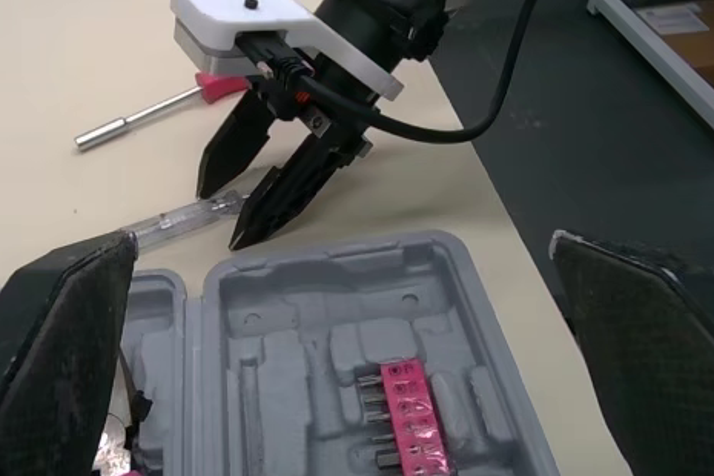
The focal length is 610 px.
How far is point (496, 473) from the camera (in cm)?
21.0
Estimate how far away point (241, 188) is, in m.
0.34
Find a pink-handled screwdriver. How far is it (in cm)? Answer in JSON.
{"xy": [211, 89], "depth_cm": 39.0}
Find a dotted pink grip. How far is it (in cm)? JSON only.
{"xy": [406, 386], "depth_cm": 22.7}
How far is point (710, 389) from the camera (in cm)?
6.5
